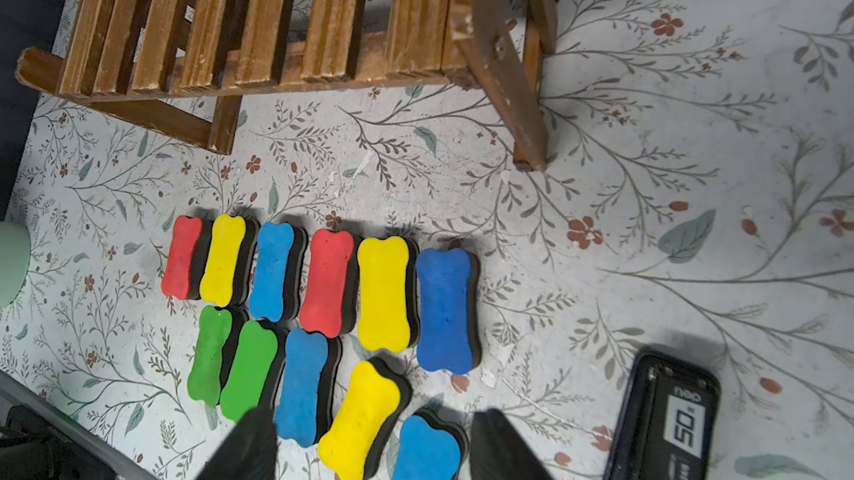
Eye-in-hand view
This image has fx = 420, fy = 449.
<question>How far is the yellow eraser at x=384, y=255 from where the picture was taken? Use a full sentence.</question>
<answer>The distance from the camera to the yellow eraser at x=384, y=255 is 0.295 meters.</answer>
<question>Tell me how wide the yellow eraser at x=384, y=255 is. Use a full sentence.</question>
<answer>The yellow eraser at x=384, y=255 has a width of 0.036 meters.</answer>
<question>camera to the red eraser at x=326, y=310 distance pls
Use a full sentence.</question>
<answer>As far as I can tell, the red eraser at x=326, y=310 is 0.309 meters from the camera.</answer>
